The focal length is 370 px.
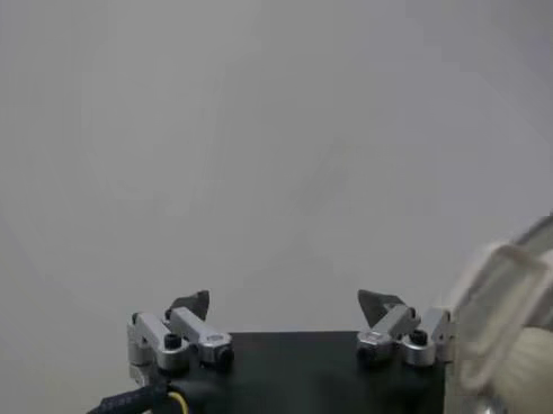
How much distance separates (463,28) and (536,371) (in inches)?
24.80

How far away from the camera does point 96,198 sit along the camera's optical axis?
614 mm

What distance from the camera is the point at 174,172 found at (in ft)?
2.037

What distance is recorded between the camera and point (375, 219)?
0.619 metres

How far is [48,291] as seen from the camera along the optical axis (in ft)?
1.938

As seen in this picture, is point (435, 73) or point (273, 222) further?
point (435, 73)

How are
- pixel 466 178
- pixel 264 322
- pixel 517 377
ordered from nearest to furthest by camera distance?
pixel 517 377 < pixel 264 322 < pixel 466 178

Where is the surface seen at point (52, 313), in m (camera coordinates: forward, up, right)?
(0.586, -0.174, -0.366)

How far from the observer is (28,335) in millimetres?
578

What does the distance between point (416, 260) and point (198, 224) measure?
362mm

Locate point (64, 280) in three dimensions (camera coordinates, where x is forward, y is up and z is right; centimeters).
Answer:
(59.4, -12.2, -34.9)

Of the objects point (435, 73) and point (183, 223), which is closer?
point (183, 223)

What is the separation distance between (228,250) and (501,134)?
1.687ft

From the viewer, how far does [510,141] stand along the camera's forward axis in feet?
2.137

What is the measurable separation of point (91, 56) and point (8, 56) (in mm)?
135

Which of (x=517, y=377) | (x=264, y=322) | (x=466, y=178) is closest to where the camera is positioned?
(x=517, y=377)

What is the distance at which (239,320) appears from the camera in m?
0.590

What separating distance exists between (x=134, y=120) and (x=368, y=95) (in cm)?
41.3

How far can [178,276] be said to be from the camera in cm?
60.0

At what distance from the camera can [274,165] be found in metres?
0.633

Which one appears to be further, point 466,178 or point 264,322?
point 466,178

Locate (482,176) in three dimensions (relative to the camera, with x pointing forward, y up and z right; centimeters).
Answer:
(63.6, 5.2, 34.9)

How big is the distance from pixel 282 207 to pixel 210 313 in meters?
0.208
